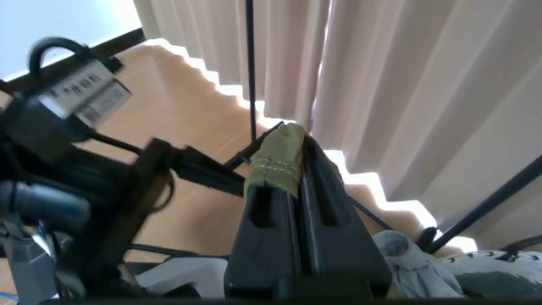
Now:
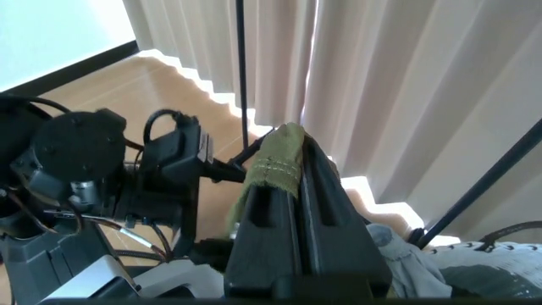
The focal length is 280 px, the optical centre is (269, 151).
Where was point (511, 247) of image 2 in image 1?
[536, 258]
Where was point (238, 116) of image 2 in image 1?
[246, 108]
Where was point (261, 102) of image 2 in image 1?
[270, 94]
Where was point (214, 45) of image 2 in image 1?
[222, 34]
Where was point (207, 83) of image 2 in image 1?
[214, 74]
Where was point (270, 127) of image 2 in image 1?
[279, 120]
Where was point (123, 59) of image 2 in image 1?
[129, 48]
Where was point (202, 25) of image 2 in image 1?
[210, 14]
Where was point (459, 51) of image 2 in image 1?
[486, 43]
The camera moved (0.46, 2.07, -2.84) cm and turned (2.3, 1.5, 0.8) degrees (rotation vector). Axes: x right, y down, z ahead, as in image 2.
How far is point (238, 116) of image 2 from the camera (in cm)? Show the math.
Match in image 1: (246, 108)
Lens distortion: small
With the camera's turn undone = (246, 108) rotated by (-2.3, -1.5, -0.8) degrees = (238, 120)
Shift in y = 120 − 116 = 4 px, too small to triangulate
Depth by eye ≈ 138.6 cm
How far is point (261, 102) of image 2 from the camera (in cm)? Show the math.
Match in image 1: (270, 94)
Lens distortion: small
With the camera's turn undone = (270, 94) rotated by (-2.3, -1.5, -0.8) degrees = (262, 106)
Shift in y = 106 − 102 = 4 px, too small to triangulate
Depth by eye ≈ 116.5 cm
